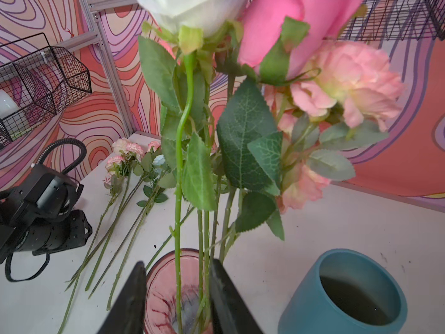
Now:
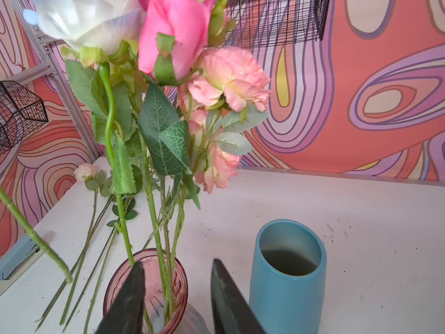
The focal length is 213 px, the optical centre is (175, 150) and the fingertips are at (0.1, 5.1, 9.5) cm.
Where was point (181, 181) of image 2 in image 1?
[255, 198]
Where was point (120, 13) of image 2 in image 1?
out of view
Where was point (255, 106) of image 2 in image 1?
[375, 124]
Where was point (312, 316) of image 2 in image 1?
out of view
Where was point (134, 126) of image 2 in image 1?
[204, 123]
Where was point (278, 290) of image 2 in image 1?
[332, 327]
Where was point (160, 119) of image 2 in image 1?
[248, 124]
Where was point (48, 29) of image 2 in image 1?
out of view
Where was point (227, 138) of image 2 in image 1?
[322, 157]
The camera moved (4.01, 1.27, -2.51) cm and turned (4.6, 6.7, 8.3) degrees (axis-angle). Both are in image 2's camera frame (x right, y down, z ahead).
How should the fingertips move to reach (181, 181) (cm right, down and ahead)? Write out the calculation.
In image 1: (255, 198)
Lens distortion: small
Corrected for the turn = (255, 198) rotated by (-4.6, -6.7, -8.3) degrees = (236, 204)
Disparity in x = 236 - 181 = 55 px
Pixels from centre = 236 - 175 = 61 px
Depth = (focal length · move right - pixels from centre · move ahead) / disparity = (213 · 4.01 - 61 · (-2.51)) / 55 = (854.13 - (-153.11)) / 55 = 1007.24 / 55 = 18.3 cm
Right of the camera ≈ 0.5 cm
Down from the camera ≈ 2.5 cm
From the fingertips = (right, down, depth) - fingertips = (0.5, 2.5, 18.3) - (0.1, 5.1, 9.5) = (0.4, -2.6, 8.8) cm
Between the fingers? no
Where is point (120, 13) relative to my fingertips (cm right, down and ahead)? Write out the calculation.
In image 1: out of view, so can't triangulate
Estimated depth ≈ 12.8 cm
Right of the camera ≈ -3.3 cm
Down from the camera ≈ -7.7 cm
From the fingertips = (right, down, depth) - fingertips = (-3.3, -7.7, 12.8) - (0.1, 5.1, 9.5) = (-3.4, -12.8, 3.3) cm
Between the fingers? no
